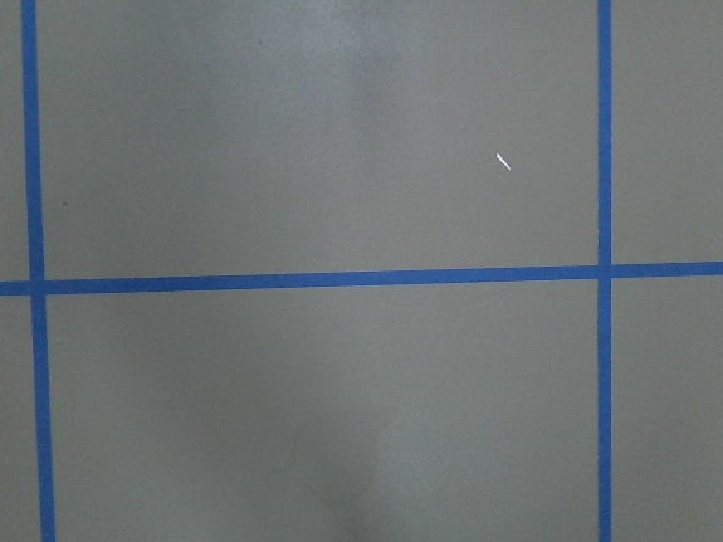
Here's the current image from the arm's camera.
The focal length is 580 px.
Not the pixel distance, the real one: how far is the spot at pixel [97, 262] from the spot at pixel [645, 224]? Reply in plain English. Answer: roughly 39.0 centimetres
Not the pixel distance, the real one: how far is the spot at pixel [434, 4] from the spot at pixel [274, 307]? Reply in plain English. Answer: roughly 24.0 centimetres
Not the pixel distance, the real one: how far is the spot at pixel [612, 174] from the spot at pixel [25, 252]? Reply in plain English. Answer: roughly 41.6 centimetres
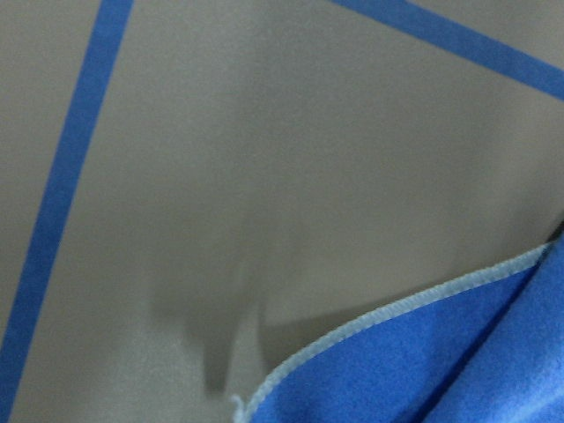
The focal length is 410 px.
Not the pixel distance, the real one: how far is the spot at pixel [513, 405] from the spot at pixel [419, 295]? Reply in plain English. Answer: roughly 5.1 centimetres
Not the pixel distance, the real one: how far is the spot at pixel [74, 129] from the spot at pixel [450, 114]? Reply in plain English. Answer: roughly 13.5 centimetres
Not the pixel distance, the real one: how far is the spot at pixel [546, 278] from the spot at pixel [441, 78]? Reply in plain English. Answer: roughly 8.4 centimetres
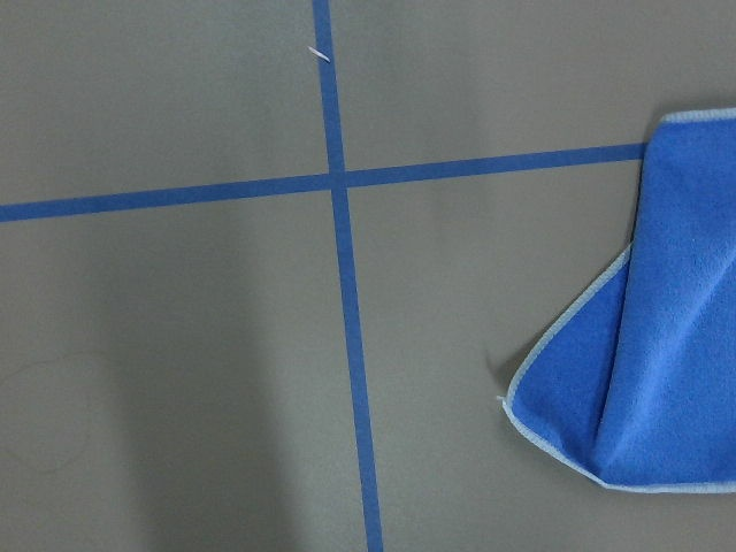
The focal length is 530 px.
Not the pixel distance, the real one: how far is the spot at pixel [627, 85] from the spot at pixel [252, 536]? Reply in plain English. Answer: roughly 36.9 centimetres
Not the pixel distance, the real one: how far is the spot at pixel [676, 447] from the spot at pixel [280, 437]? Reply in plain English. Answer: roughly 25.4 centimetres
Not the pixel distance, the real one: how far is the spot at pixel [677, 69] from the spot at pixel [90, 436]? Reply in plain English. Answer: roughly 43.4 centimetres
